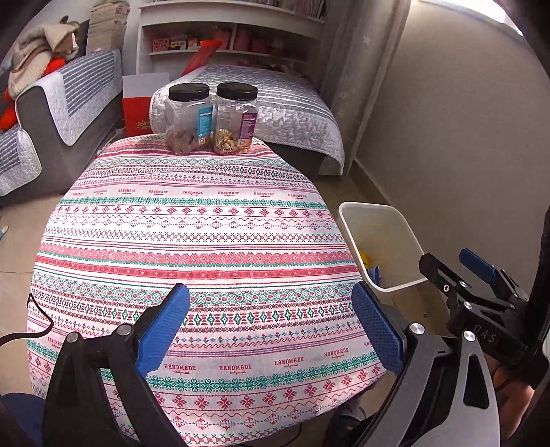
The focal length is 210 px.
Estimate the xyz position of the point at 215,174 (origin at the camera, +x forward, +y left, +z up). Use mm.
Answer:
(422, 116, 110)

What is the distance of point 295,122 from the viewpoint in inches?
21.06

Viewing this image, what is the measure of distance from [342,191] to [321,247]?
25.63 inches

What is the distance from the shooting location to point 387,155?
2.611 feet

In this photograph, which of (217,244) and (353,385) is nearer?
(353,385)

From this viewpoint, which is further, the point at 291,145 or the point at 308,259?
the point at 291,145

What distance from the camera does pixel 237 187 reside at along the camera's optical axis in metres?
0.419

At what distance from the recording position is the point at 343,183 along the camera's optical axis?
98.5 cm

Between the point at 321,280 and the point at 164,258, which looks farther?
the point at 321,280

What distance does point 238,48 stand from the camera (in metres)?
0.901

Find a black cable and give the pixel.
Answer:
(51, 323)

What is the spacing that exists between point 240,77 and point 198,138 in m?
0.360

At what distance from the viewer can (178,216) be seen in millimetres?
345

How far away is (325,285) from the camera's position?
0.322 m

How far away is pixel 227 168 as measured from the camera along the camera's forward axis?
0.433 metres

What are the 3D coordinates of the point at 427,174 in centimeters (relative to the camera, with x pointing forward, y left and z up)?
(61.7, -58.9, 20.0)

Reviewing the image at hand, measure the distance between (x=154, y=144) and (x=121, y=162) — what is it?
98mm

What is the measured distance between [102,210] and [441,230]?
98.0 cm

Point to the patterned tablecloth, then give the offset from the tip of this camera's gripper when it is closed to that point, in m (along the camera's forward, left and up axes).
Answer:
(192,240), offset (0.194, 0.125, 0.013)
